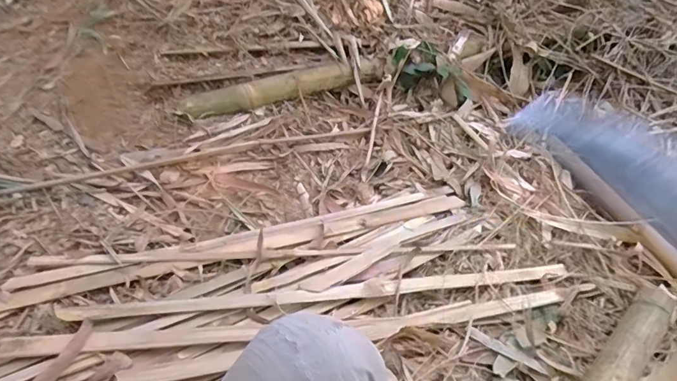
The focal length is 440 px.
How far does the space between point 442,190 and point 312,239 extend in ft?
1.218

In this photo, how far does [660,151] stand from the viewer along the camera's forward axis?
1.208m

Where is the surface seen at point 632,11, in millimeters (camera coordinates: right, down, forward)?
(923, -563, 1363)

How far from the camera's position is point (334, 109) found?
115.2 centimetres

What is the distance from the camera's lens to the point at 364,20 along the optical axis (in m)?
1.192

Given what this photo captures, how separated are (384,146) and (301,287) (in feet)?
1.544

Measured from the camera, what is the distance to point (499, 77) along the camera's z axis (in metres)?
1.286

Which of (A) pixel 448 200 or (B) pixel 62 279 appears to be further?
(A) pixel 448 200

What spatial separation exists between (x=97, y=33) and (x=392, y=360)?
3.098 feet

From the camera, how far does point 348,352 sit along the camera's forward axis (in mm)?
325

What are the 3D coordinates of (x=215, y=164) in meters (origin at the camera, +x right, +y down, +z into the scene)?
(-0.273, -0.058, 0.974)

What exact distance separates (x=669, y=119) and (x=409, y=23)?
834 mm

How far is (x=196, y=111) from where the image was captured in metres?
1.011

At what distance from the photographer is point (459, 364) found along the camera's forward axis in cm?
72.4

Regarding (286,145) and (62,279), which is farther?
(286,145)

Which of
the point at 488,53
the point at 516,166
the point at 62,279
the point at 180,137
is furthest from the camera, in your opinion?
the point at 488,53

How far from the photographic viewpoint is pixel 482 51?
1258 millimetres

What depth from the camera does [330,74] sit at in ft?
3.694

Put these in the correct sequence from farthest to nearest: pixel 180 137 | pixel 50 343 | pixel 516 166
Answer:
pixel 516 166
pixel 180 137
pixel 50 343

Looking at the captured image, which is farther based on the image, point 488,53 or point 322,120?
point 488,53

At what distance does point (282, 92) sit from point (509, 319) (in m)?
0.726

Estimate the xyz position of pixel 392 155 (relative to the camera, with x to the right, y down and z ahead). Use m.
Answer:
(0.136, -0.088, 1.106)

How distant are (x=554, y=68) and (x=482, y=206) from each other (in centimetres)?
60.7
